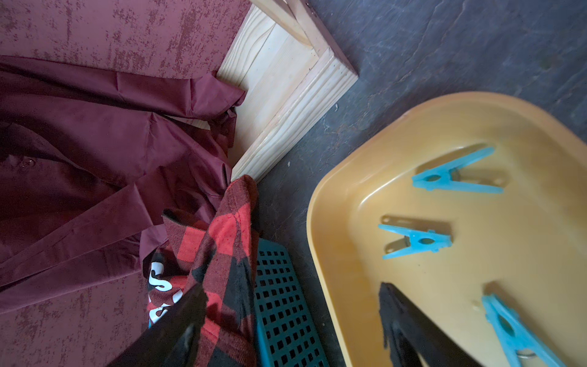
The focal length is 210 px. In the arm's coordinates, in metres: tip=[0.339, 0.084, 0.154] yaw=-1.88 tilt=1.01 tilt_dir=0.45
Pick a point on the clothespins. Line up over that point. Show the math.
Clothespins: at (416, 240)
Where the gripper would land: (404, 262)
Gap right in the picture ≈ 0.014 m
Gap up in the picture ≈ 0.018 m
Picture right, in the arm's axes = (cos(yaw), sin(yaw)) = (cos(-1.88), sin(-1.88)) = (-0.304, -0.953)
Picture up, in the arm's axes = (-sin(yaw), cos(yaw)) = (0.953, -0.304)
Move = gap right × picture right + gap up × picture up = 0.014 × (-0.304, -0.953) + 0.018 × (0.953, -0.304) = (0.013, -0.019) m
Goal = tip + move = (0.339, 0.084) + (0.013, -0.019) = (0.352, 0.065) m
Length of the move = √(0.013² + (-0.019)²) = 0.023 m
Lined up before moving (within 0.02 m)? 0.023 ≥ 0.02, so no
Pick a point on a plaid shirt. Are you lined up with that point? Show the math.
Plaid shirt: at (228, 228)
Where the gripper would land: (404, 262)
Gap right in the picture ≈ -0.108 m
Gap up in the picture ≈ 0.026 m
Picture right, in the arm's axes = (cos(yaw), sin(yaw)) = (cos(-1.88), sin(-1.88)) = (-0.304, -0.953)
Picture up, in the arm's axes = (-sin(yaw), cos(yaw)) = (0.953, -0.304)
Move = gap right × picture right + gap up × picture up = -0.108 × (-0.304, -0.953) + 0.026 × (0.953, -0.304) = (0.058, 0.095) m
Goal = tip + move = (0.339, 0.084) + (0.058, 0.095) = (0.397, 0.179) m
Length of the move = √(0.058² + 0.095²) = 0.111 m
Lined up (within 0.02 m)? 0.111 ≥ 0.02, so no
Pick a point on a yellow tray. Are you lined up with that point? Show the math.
Yellow tray: at (375, 190)
Where the gripper would land: (404, 262)
Gap right in the picture ≈ -0.020 m
Gap up in the picture ≈ 0.063 m
Picture right, in the arm's axes = (cos(yaw), sin(yaw)) = (cos(-1.88), sin(-1.88)) = (-0.304, -0.953)
Picture up, in the arm's axes = (-sin(yaw), cos(yaw)) = (0.953, -0.304)
Move = gap right × picture right + gap up × picture up = -0.020 × (-0.304, -0.953) + 0.063 × (0.953, -0.304) = (0.066, 0.000) m
Goal = tip + move = (0.339, 0.084) + (0.066, 0.000) = (0.405, 0.084) m
Length of the move = √(0.066² + 0.000²) = 0.066 m
Lined up (within 0.02 m)? 0.066 ≥ 0.02, so no
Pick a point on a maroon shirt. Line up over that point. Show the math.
Maroon shirt: at (95, 133)
Where the gripper would land: (404, 262)
Gap right in the picture ≈ -0.386 m
Gap up in the picture ≈ 0.166 m
Picture right, in the arm's axes = (cos(yaw), sin(yaw)) = (cos(-1.88), sin(-1.88)) = (-0.304, -0.953)
Picture up, in the arm's axes = (-sin(yaw), cos(yaw)) = (0.953, -0.304)
Move = gap right × picture right + gap up × picture up = -0.386 × (-0.304, -0.953) + 0.166 × (0.953, -0.304) = (0.276, 0.317) m
Goal = tip + move = (0.339, 0.084) + (0.276, 0.317) = (0.615, 0.401) m
Length of the move = √(0.276² + 0.317²) = 0.420 m
Lined up before moving (within 0.02 m)? 0.420 ≥ 0.02, so no
